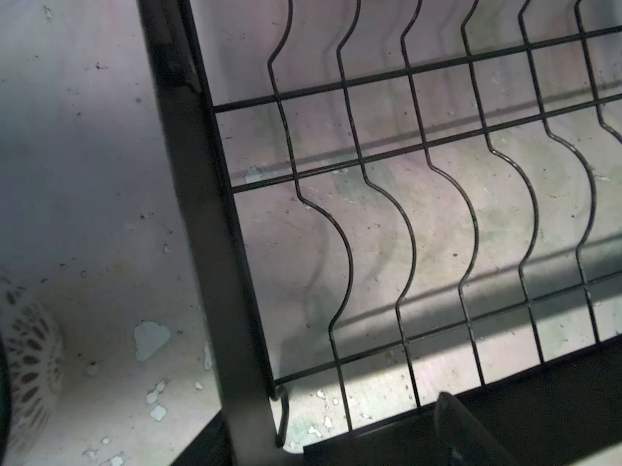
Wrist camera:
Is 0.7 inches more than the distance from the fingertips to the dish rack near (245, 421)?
No.
